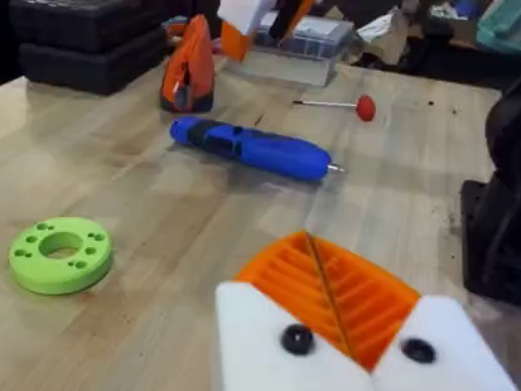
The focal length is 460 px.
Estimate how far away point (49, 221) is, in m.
0.435
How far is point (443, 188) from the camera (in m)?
0.550
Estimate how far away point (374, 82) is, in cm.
83.7
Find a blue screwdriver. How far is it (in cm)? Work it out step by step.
Pixel: (290, 157)
Opposite edges: (172, 124), (343, 171)
Apparent size = √((343 − 172)² + (171 − 124)²) = 177 px
Actual size ≈ 22.1 cm
Distance = focal length × actual size ÷ apparent size = 460 × 22.1 ÷ 177 = 57.4 cm
